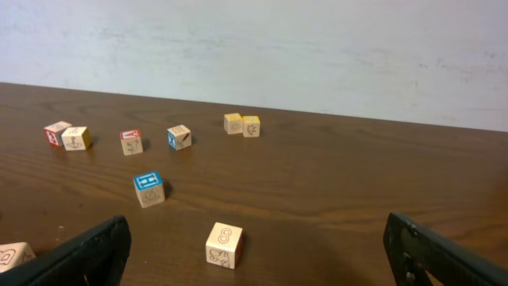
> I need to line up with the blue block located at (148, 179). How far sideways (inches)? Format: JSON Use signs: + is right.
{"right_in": -5.2}
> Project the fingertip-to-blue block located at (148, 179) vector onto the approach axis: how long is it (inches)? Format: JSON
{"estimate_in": 8.0}
